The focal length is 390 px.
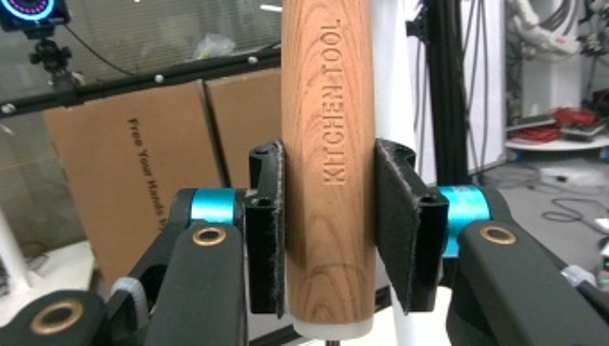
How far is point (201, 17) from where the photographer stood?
7.666 feet

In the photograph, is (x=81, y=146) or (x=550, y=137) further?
(x=550, y=137)

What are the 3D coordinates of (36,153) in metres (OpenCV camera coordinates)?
(-1.513, -0.111, 2.122)

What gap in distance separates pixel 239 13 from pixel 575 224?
7.151 feet

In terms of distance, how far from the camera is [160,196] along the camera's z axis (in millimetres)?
1801

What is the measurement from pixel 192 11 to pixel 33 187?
4.557 ft

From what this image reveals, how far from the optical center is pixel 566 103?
8.937ft

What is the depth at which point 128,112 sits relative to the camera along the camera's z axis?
5.385 ft

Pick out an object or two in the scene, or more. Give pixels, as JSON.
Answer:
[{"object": "handle", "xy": [326, 124]}]

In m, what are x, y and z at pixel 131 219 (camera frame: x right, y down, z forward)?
(-0.804, 0.216, 1.783)

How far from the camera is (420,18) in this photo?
3.969ft

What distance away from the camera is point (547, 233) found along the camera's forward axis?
1.864 metres

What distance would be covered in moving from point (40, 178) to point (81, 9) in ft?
3.236

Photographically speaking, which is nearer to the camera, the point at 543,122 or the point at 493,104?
the point at 493,104

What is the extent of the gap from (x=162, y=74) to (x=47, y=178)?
166.0 centimetres

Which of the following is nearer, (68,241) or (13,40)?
(13,40)

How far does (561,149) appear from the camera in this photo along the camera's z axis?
104.08 inches

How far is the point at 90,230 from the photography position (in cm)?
173.2
